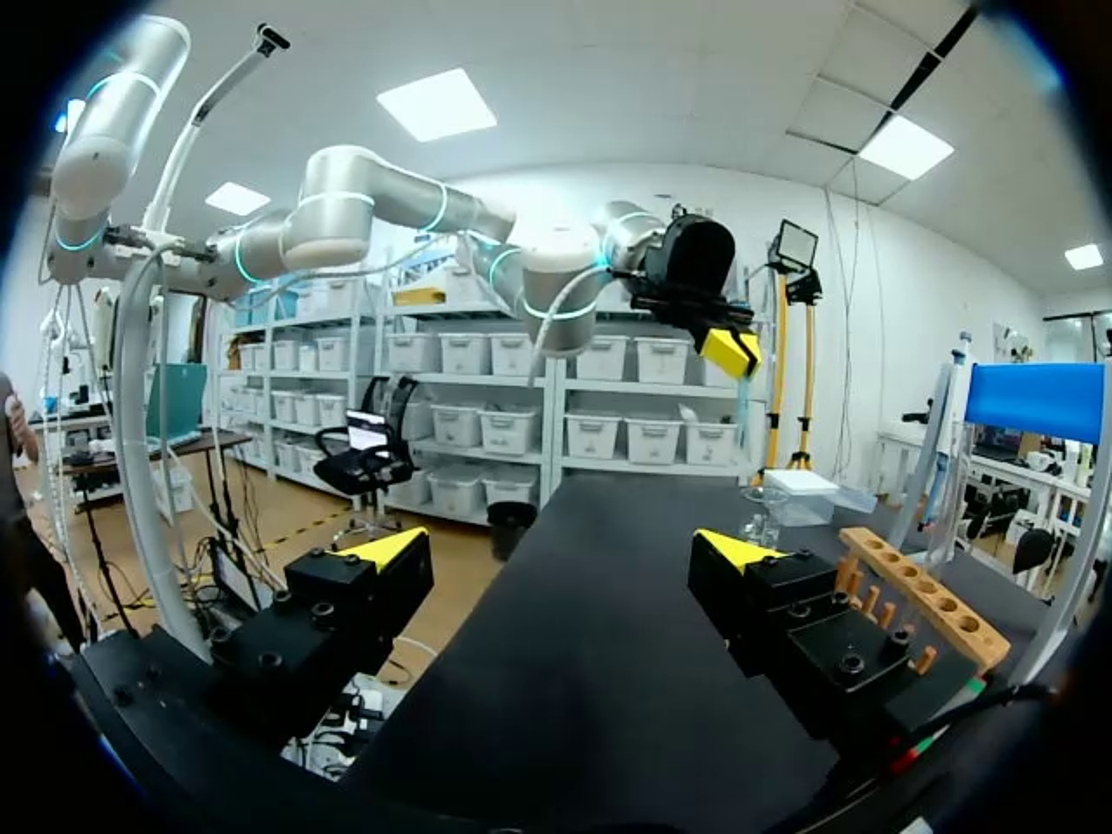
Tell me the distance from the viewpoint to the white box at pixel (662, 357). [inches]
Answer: Approximately 72.4 in.
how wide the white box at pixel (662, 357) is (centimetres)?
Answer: Something like 24.9 cm.
